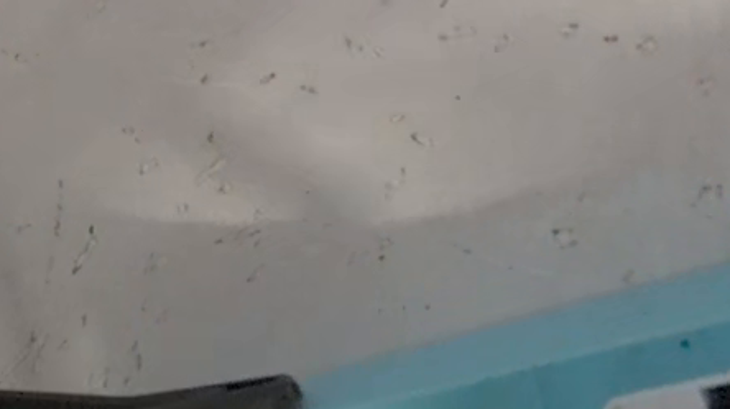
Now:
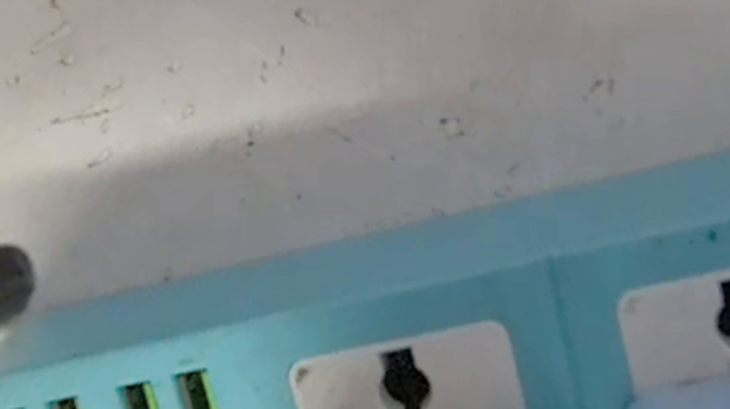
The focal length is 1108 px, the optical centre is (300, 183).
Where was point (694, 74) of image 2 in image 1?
out of view
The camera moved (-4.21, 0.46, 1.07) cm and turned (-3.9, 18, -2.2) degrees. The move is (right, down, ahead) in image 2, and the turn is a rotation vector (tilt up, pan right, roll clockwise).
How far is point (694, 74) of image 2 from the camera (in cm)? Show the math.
In image 1: out of view, so can't triangulate
Estimated depth ≈ 18.0 cm
